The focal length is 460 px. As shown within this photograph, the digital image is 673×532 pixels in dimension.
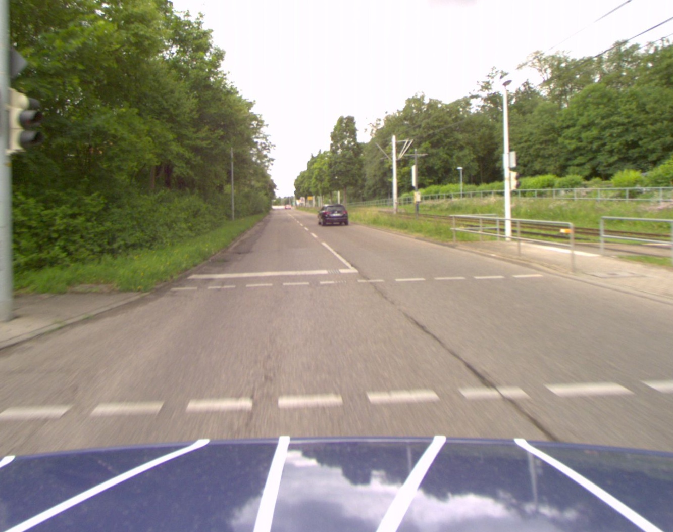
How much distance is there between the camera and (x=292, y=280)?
10270 millimetres

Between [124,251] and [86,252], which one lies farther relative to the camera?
[124,251]

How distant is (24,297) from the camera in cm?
785

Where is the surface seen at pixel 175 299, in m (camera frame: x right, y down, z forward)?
(-2.99, 0.61, 8.23)

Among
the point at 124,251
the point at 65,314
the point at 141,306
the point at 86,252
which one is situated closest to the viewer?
the point at 65,314

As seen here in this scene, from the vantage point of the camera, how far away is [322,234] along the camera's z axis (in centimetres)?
2513

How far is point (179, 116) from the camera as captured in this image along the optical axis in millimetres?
15214

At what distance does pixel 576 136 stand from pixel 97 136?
65.6 m

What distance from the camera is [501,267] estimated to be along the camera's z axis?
11.5 metres

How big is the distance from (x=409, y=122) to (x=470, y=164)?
11917 millimetres

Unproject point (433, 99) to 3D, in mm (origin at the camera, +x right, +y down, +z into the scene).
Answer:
(15531, -27582, 75457)

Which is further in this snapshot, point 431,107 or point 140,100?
point 431,107

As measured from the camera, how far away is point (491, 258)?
12.7 meters

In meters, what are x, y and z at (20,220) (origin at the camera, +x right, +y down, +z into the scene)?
(-6.37, -0.89, 8.51)

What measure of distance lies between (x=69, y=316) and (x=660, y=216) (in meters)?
23.4

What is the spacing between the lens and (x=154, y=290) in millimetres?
8561

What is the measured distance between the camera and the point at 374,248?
1663 cm

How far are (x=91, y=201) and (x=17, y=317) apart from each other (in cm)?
405

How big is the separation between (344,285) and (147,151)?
265 inches

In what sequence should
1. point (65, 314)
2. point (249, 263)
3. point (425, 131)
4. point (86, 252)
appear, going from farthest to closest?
1. point (425, 131)
2. point (249, 263)
3. point (86, 252)
4. point (65, 314)

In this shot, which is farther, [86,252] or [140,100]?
[140,100]

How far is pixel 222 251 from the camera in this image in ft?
48.8

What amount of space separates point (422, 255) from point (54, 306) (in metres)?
10.0
